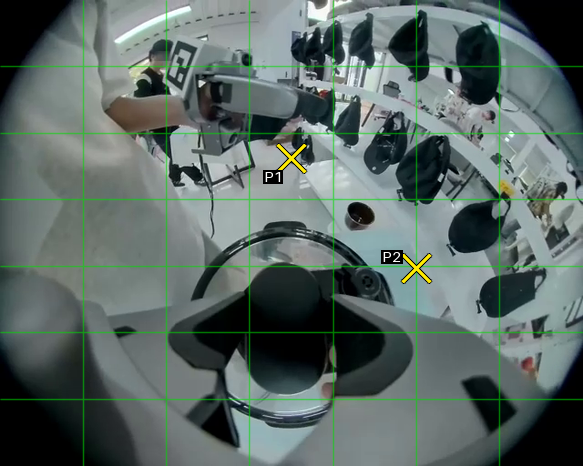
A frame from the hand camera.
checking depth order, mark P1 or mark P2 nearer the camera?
Mark P2.

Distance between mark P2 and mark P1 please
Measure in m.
2.05 m.

